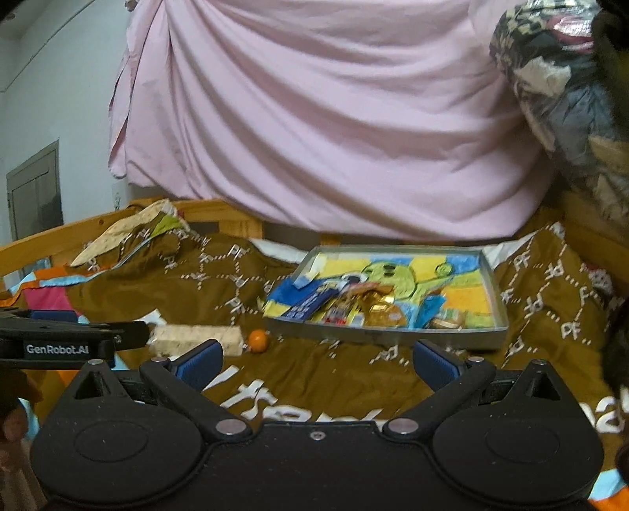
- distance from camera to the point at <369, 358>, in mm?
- Around 371 mm.
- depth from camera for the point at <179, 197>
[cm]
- The point at <179, 197> sits about 73.9 cm away.
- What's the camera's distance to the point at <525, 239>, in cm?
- Roughly 46.0 cm from the viewpoint.
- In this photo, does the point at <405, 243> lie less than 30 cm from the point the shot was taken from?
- No
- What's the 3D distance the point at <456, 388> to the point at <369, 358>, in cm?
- I get 31.2 cm.
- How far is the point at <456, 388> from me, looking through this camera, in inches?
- I'd estimate 2.8 in.
